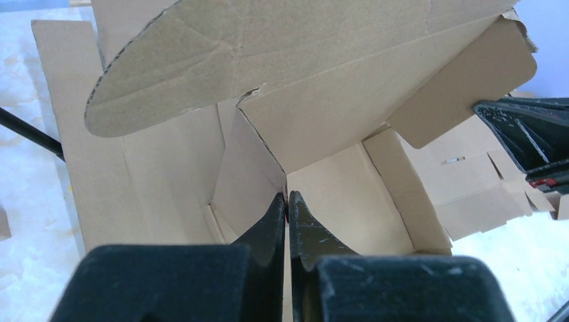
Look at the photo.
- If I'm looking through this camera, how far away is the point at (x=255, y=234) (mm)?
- 90 millimeters.
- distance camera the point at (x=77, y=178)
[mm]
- 308 millimeters.
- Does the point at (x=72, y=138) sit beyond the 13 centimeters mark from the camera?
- Yes.
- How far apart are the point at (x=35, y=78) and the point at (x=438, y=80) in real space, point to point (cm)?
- 47.1 centimeters.
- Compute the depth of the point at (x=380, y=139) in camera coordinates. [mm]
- 427 millimeters.
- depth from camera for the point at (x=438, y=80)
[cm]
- 28.2 centimeters.
